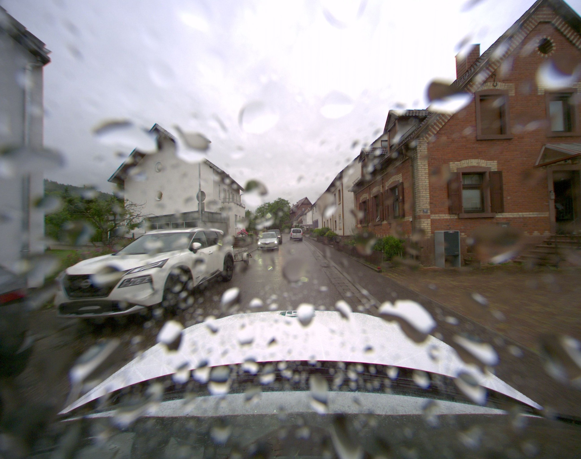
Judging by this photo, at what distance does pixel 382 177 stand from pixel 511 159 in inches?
193

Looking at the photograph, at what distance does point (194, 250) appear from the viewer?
15.5ft

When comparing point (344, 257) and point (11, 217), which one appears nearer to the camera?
point (11, 217)

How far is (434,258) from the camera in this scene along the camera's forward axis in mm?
8023

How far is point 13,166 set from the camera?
180 inches

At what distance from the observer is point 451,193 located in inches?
318

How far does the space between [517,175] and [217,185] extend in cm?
2146

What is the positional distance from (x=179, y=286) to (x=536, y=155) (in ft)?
41.2

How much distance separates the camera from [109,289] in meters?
3.40

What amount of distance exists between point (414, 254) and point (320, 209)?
36212 millimetres

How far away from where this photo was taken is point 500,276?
6.20 metres

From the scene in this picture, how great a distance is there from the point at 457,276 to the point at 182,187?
2251 centimetres

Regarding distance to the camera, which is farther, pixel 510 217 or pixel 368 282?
pixel 510 217

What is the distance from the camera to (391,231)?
10.8 metres

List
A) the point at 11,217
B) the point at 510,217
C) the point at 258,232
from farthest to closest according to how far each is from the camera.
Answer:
the point at 258,232 > the point at 510,217 > the point at 11,217

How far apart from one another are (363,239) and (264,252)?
7.69 metres

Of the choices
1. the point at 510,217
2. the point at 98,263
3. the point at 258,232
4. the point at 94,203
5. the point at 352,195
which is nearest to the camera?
the point at 98,263

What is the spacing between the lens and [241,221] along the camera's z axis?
1028 inches

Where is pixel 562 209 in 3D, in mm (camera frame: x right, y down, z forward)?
(12306, -848, 9998)

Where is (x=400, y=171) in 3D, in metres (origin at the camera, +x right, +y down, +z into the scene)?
(4.66, -2.44, 9.55)

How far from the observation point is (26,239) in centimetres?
465

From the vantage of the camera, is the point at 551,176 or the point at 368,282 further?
the point at 551,176

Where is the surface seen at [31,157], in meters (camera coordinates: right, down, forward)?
(-5.73, -1.52, 4.72)
